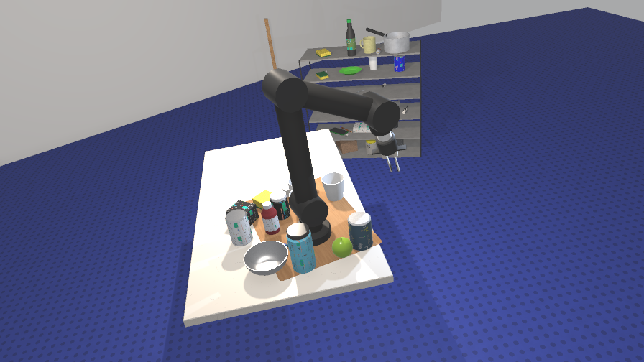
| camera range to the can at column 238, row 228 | 1.48 metres |
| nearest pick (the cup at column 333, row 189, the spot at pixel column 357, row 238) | the spot at pixel column 357, row 238 |
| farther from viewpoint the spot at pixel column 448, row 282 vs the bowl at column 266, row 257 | the spot at pixel column 448, row 282 |
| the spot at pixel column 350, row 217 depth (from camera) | 1.40 metres |
